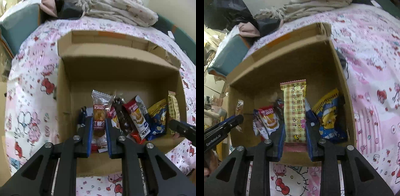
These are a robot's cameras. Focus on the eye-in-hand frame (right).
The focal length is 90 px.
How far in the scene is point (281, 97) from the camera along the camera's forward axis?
24.8cm

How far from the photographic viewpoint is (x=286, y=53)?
149 millimetres

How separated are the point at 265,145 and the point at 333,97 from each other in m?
0.15

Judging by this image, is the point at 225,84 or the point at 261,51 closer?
the point at 261,51

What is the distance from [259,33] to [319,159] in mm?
1020

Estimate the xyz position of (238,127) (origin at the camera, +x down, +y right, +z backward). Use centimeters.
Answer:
(8.4, -18.5, -21.5)

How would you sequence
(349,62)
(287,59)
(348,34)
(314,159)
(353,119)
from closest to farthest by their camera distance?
1. (314,159)
2. (353,119)
3. (287,59)
4. (349,62)
5. (348,34)

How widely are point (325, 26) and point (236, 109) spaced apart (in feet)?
1.01

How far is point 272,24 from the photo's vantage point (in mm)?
614

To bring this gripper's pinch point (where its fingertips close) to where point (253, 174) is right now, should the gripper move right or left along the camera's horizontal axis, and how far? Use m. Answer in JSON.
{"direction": "left", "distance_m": 0.021}

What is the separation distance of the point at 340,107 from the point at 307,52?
0.12 m

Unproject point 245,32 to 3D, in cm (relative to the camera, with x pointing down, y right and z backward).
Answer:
(-63.7, -52.1, -60.2)

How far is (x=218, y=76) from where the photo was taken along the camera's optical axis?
1.294ft

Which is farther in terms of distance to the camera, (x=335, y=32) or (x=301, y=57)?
(x=335, y=32)

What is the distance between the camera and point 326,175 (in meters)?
0.04

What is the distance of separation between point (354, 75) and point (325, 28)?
0.14 m

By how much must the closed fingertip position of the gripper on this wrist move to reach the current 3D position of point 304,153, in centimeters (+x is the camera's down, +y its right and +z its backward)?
(6.4, 1.4, -2.4)

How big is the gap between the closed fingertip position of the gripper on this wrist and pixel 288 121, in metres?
0.02

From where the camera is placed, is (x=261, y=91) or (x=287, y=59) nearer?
(x=287, y=59)

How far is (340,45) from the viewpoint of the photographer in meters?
0.26

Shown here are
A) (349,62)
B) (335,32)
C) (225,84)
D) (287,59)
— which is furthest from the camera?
(225,84)

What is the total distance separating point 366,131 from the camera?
0.511ft

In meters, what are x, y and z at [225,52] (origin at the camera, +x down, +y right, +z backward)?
(-0.326, -0.520, -0.420)

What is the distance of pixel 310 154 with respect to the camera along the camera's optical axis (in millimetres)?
68

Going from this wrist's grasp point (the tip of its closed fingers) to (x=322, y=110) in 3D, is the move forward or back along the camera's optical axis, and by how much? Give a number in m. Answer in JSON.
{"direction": "forward", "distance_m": 0.049}

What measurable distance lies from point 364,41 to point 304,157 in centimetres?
39.5

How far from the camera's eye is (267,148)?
0.07 m
